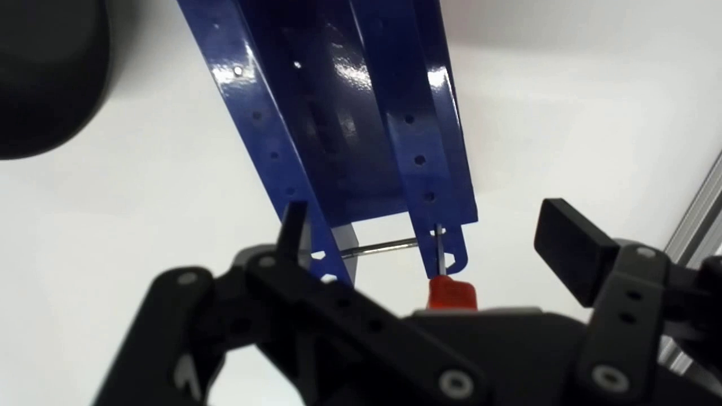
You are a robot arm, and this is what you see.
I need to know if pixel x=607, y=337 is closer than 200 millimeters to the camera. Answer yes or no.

yes

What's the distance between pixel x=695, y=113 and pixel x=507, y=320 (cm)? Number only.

25.1

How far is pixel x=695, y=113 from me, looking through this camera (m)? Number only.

0.256

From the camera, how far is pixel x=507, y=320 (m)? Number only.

0.093

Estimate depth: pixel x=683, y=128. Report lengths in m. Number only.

0.261

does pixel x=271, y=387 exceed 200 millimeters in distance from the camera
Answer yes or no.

yes

